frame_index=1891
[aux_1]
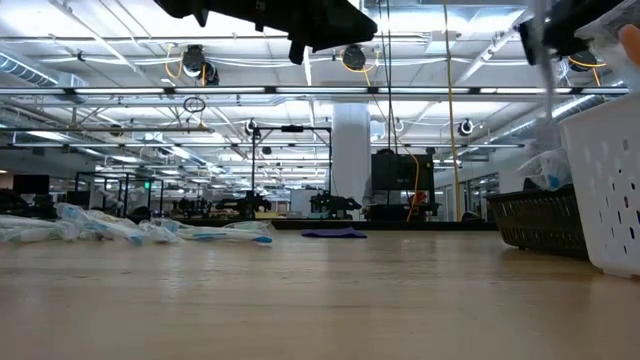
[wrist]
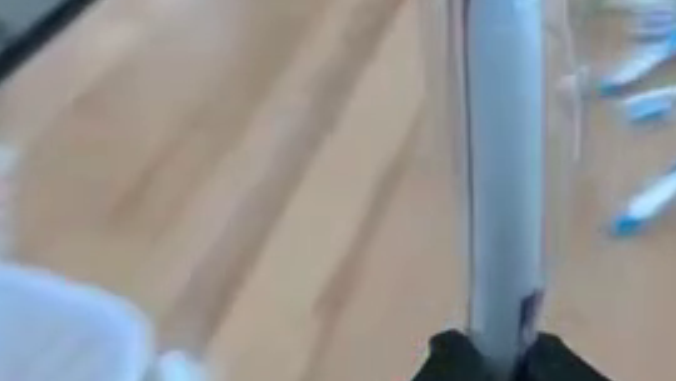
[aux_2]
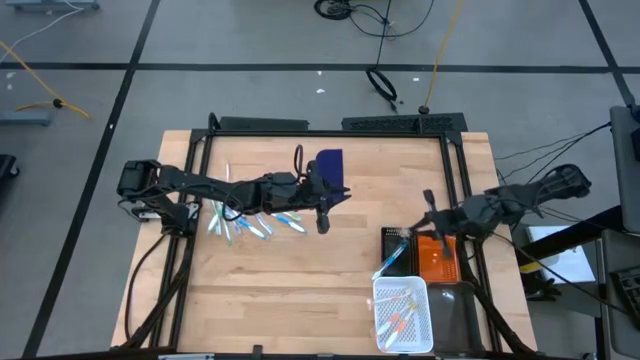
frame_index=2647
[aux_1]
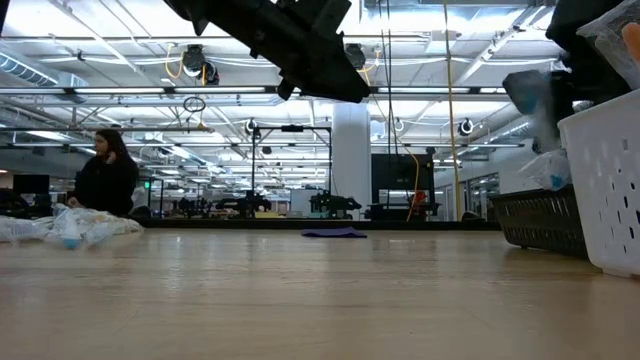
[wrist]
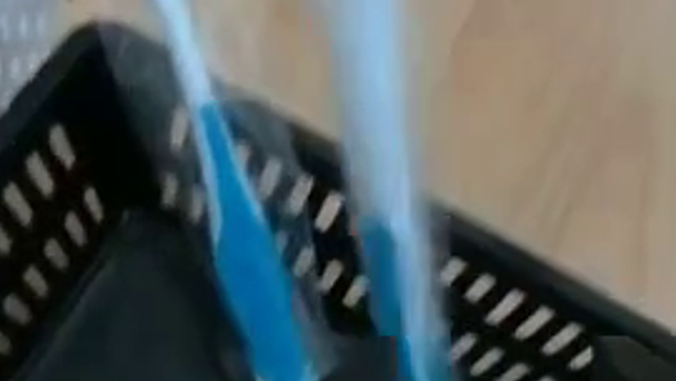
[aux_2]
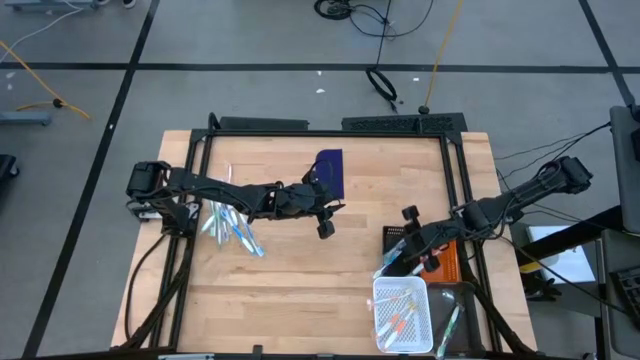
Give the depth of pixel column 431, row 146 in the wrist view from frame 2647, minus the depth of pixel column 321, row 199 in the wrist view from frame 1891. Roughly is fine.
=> -0.21 metres
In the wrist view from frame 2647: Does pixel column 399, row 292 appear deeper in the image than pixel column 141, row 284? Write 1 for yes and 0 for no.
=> 0
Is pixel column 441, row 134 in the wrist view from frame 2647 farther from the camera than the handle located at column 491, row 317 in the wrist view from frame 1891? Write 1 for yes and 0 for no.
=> 1
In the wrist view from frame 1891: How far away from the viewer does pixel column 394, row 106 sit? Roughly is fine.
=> 0.49 metres
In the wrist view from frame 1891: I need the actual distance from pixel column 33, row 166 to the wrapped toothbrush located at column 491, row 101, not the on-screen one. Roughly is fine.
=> 0.38 metres
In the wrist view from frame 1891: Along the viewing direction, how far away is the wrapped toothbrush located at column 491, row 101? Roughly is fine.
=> 0.09 metres
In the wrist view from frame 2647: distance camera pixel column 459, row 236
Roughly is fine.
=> 0.15 metres
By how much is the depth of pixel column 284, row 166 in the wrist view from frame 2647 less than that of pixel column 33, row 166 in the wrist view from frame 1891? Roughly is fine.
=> 0.27 metres
